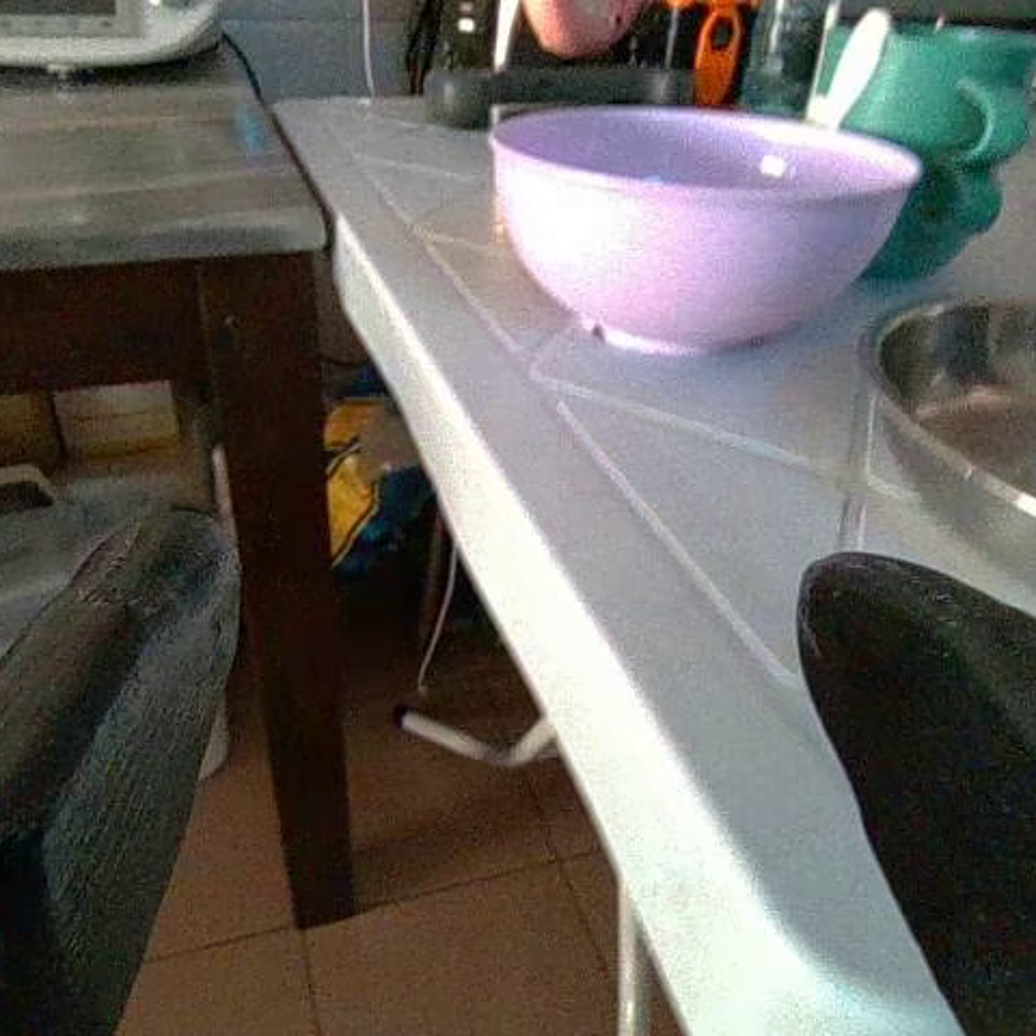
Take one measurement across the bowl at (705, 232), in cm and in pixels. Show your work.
Physical size ≈ 11.8 cm
Edges: (508, 232), (890, 232)
Size in the image = 890 - 508 = 382 px
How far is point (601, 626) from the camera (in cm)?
18.5
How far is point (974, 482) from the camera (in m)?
0.189
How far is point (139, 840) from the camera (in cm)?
7.3
